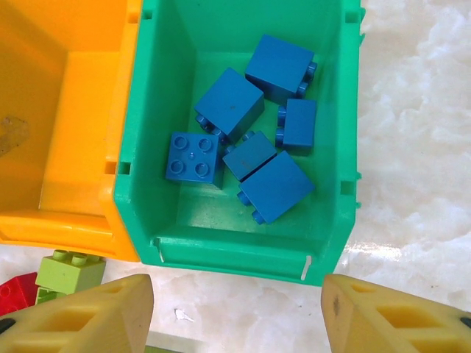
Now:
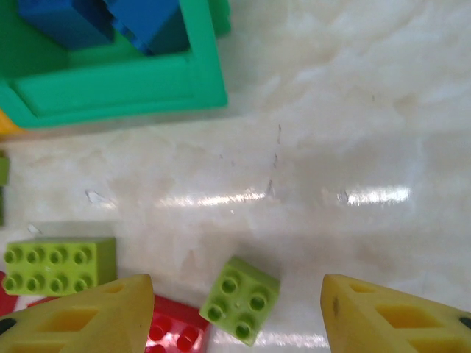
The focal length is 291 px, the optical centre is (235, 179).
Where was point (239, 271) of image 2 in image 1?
out of view
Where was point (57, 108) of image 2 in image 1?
[183, 259]
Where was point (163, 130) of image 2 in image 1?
hidden
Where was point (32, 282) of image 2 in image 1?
out of view
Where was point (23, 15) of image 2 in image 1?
[170, 178]
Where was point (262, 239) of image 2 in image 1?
out of view
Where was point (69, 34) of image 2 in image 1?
[193, 184]
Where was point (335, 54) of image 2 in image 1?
[405, 243]
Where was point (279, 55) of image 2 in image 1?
[360, 233]
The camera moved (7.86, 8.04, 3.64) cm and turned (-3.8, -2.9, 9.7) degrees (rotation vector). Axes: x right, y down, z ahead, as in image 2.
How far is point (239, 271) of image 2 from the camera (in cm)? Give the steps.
Same point in image 1: out of view, so can't triangulate
Depth by eye ≈ 14.8 cm
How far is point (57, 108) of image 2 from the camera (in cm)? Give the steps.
Same point in image 1: (183, 259)
Lens distortion: small
With the camera's turn undone = (183, 259) rotated by (3.8, 2.9, -9.7) degrees = (211, 244)
Shift in x = 211 - 57 = 154 px
Pixels from centre = 211 - 235 = -24 px
Depth = (focal length * move right - pixels from centre * move ahead) / shift = (291 * 7.86 - (-24) * 3.64) / 154 = (2287.26 - (-87.36)) / 154 = 2374.62 / 154 = 15.4 cm
